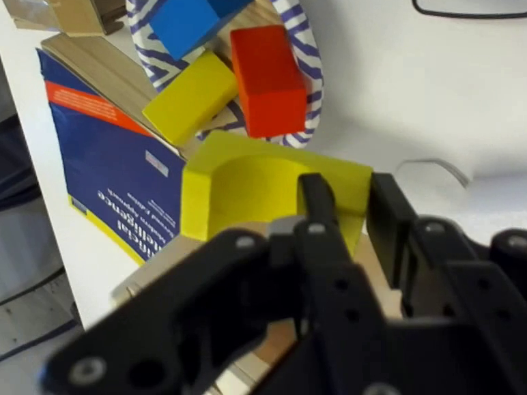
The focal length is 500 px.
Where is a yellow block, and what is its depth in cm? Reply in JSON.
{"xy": [199, 92], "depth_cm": 32.3}
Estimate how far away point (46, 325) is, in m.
2.715
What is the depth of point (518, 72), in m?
0.215
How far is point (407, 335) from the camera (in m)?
0.091
